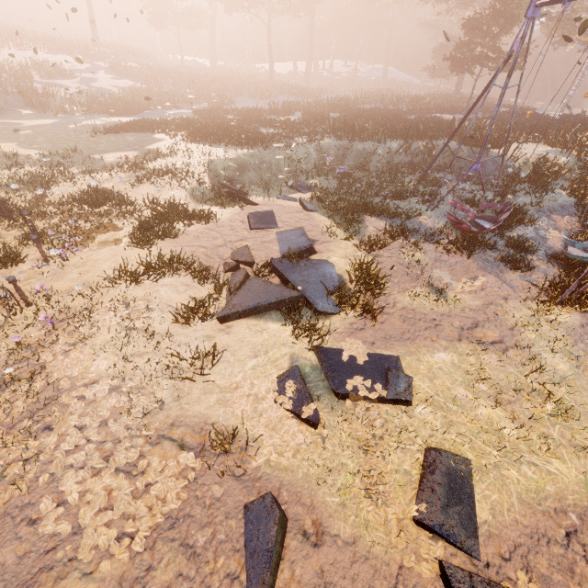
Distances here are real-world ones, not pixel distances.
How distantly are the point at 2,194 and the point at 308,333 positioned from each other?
13565 mm

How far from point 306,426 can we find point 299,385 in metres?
0.68

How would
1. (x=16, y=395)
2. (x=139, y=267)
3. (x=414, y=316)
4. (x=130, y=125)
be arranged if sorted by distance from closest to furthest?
(x=16, y=395), (x=414, y=316), (x=139, y=267), (x=130, y=125)

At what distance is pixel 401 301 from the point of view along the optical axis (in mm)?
7270

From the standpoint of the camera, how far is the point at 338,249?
932 centimetres

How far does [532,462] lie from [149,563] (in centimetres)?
527

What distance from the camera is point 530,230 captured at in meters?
11.1

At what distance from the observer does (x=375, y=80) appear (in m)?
66.9

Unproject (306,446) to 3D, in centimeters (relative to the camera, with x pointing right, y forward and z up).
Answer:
(19, 439, -229)

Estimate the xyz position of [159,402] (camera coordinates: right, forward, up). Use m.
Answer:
(-2.21, 4.82, -1.78)

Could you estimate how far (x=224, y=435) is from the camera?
14.9 feet

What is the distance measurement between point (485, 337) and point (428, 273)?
2.72 m

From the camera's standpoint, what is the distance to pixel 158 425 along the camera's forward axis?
460cm

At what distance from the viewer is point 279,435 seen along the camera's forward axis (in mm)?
4520

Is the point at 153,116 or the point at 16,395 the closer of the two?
the point at 16,395

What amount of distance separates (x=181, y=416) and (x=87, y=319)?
120 inches

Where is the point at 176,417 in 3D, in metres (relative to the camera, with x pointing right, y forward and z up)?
(-1.89, 4.74, -1.99)

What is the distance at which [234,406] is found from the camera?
16.3 feet

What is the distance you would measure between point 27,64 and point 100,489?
45.1m

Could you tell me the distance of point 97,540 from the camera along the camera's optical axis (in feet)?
11.2

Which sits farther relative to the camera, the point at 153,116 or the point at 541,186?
the point at 153,116

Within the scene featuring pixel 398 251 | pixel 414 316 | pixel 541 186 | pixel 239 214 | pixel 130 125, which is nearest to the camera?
pixel 414 316

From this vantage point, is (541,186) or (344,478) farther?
(541,186)
